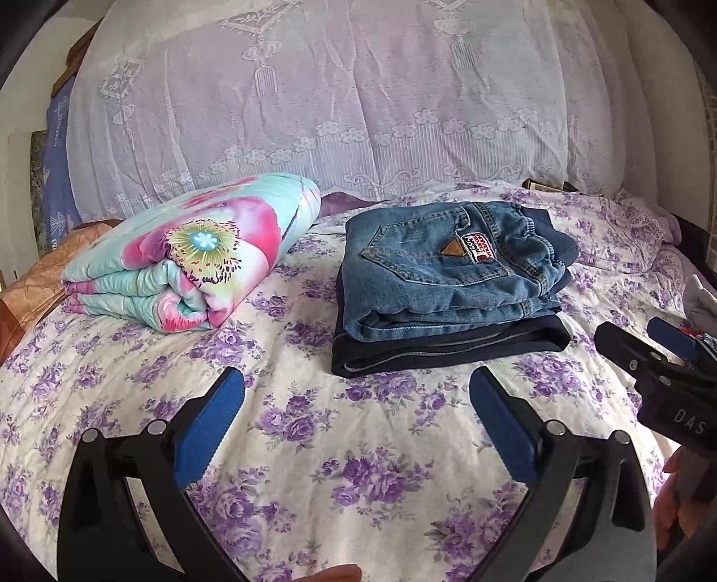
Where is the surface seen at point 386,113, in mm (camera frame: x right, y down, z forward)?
(65, -384, 493)

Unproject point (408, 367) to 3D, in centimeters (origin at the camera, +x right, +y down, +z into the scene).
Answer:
(4.5, 6.3, 23.0)

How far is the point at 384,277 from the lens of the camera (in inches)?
8.76

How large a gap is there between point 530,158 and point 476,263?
1.394 feet

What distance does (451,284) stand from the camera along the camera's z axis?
22.4 cm

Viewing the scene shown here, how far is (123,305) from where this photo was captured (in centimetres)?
27.3

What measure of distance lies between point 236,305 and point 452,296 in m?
0.220

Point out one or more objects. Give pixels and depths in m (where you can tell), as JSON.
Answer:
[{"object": "bed", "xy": [314, 452], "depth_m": 0.160}, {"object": "purple-flowered bedsheet", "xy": [359, 448], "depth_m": 0.164}, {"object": "folded floral quilt", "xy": [188, 264], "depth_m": 0.238}, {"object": "folded jeans", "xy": [448, 278], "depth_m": 0.236}, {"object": "white lace curtain", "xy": [341, 103]}]

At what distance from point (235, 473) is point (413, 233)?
0.269 metres

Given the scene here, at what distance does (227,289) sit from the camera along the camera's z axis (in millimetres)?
264

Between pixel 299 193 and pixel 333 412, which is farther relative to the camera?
pixel 299 193

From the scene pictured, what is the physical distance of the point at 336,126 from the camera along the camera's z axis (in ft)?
1.704

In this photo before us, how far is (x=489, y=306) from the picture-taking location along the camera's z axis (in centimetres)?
20.7

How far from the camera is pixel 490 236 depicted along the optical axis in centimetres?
26.4

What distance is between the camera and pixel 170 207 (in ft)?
1.345

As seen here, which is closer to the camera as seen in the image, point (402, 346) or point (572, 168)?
point (402, 346)

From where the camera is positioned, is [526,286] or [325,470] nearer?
[325,470]

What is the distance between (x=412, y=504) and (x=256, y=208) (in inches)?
14.94
